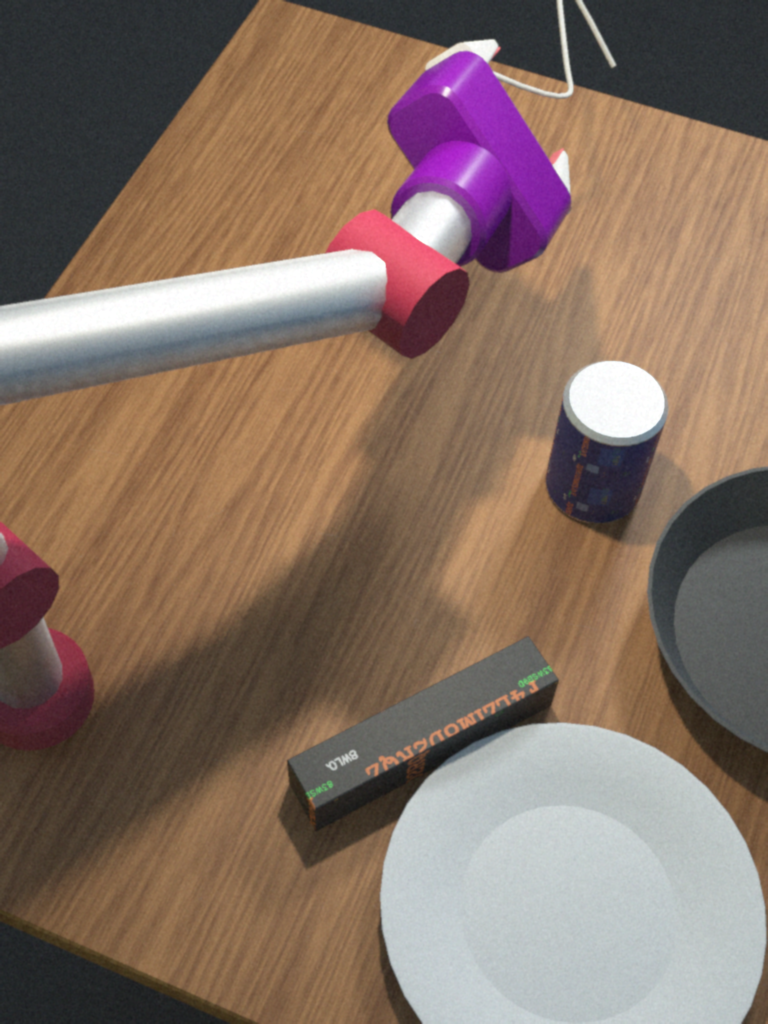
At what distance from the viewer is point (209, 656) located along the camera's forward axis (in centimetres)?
97.3

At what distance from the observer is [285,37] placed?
1.330m

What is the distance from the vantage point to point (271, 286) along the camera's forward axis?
0.730 m

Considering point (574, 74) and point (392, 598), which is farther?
point (574, 74)

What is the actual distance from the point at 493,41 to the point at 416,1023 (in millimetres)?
647

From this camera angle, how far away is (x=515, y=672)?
925 mm

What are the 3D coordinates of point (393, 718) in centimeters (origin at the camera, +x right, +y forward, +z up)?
(0.6, 90.5, -13.6)

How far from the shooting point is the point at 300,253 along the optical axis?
1.180 metres

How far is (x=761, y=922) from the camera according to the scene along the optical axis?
2.819 ft

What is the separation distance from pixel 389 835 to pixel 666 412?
0.347 m

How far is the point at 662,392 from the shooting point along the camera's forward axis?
38.25 inches

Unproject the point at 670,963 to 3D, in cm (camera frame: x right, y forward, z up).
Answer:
(17.9, 86.2, -28.2)

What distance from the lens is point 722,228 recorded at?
47.57 inches

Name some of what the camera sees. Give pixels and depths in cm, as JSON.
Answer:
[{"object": "box", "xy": [420, 732], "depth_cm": 90.0}]

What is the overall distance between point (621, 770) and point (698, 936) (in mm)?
115

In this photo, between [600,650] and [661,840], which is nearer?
[661,840]

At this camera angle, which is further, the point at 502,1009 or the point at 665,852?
the point at 665,852

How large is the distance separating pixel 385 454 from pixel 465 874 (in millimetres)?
336
